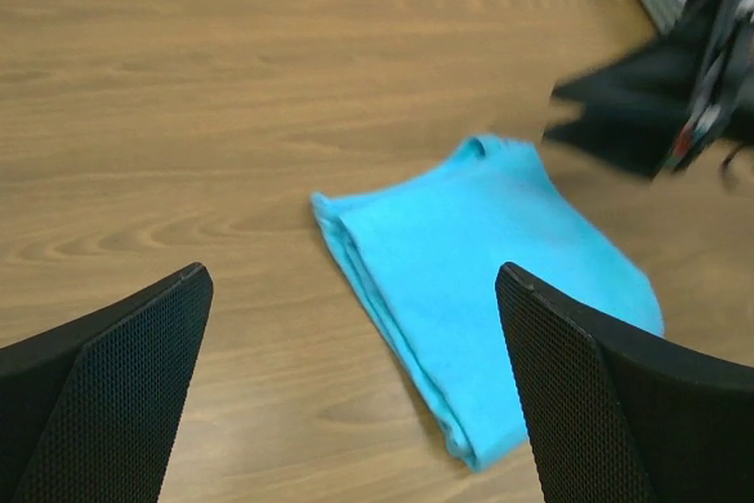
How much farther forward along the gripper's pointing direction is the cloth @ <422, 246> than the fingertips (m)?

0.137 m

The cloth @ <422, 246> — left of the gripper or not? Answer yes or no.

no

